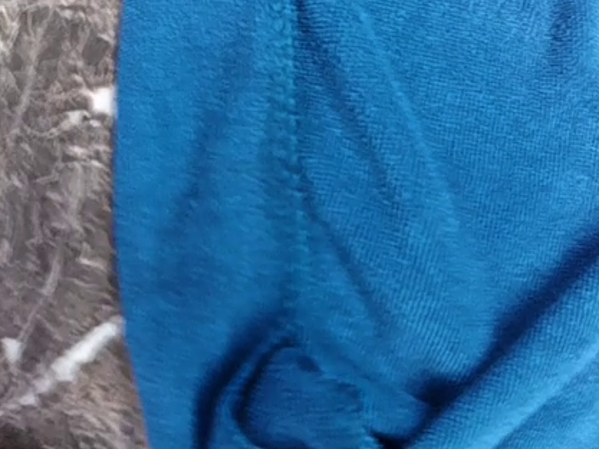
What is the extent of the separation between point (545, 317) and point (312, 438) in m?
0.062

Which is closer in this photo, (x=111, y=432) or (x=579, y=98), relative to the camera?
(x=579, y=98)

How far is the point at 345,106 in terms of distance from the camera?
0.358 feet

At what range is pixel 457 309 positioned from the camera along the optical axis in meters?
0.111

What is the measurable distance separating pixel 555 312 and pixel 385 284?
1.60 inches

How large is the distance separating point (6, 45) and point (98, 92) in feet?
0.117

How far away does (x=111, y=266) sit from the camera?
0.122m

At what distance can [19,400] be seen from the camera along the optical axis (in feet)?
0.422

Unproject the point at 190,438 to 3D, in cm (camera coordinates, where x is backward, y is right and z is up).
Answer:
(-11.9, -2.9, -5.6)

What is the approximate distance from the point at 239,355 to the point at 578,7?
0.403 feet

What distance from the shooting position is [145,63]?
4.45 inches

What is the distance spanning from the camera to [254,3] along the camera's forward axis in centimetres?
10.8

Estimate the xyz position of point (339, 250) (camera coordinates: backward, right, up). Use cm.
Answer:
(-11.4, 0.9, -0.6)

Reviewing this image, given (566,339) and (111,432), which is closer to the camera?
(566,339)

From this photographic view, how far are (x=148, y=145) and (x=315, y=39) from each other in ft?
0.154

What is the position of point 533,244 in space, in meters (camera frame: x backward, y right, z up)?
(-0.110, 0.057, -0.004)

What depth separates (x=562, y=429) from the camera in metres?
0.113

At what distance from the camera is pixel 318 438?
11.0 cm

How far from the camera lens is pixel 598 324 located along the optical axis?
9.9 centimetres
